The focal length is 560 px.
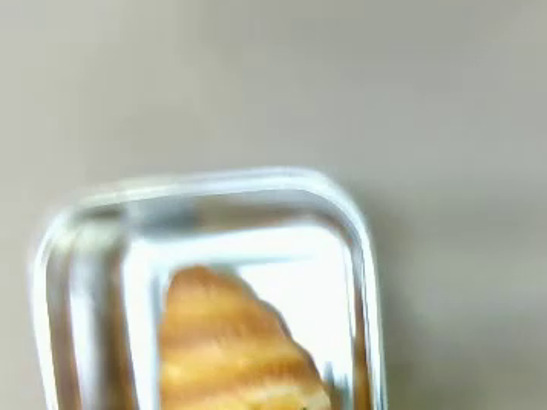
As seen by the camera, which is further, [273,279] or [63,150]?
[63,150]

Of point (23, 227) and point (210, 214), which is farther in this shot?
point (23, 227)

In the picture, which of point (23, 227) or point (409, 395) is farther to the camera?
point (23, 227)

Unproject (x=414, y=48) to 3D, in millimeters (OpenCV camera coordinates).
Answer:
(59, -69, 229)

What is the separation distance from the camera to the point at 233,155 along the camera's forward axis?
24.2 cm

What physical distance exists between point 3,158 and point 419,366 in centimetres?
23.0

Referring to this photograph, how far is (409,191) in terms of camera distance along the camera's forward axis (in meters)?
0.224

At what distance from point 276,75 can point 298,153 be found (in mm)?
37

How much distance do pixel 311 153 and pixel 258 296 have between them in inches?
2.52

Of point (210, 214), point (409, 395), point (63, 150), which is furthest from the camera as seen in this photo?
point (63, 150)

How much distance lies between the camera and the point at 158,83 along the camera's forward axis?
254 millimetres

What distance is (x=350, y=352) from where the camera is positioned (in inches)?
8.70

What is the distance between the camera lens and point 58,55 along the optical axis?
268 millimetres

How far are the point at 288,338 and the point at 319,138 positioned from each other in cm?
8.5

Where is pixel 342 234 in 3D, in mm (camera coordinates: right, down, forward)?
(28, 12, 226)

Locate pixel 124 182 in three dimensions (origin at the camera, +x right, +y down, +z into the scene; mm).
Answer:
(-69, -11, 253)

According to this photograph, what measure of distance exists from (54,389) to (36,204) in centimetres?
9.1

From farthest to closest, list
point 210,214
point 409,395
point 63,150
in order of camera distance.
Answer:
point 63,150 > point 210,214 > point 409,395

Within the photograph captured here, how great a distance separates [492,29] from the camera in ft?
0.731

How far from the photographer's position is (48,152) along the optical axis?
26.4 cm

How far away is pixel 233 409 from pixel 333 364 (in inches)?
1.98

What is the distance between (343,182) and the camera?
0.231 metres

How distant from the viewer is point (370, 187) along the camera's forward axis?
0.228 m
